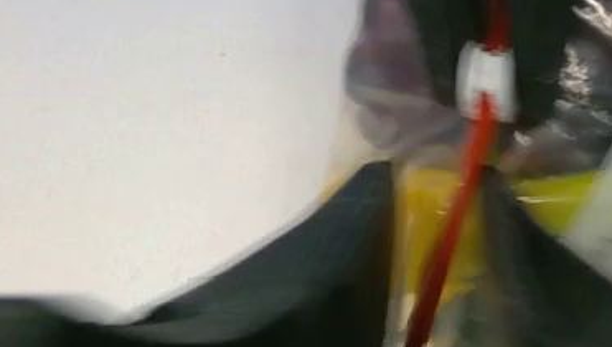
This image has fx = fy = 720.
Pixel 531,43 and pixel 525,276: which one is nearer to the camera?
Should be pixel 525,276.

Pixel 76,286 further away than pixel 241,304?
Yes.

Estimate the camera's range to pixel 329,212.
11.4 centimetres from the camera.

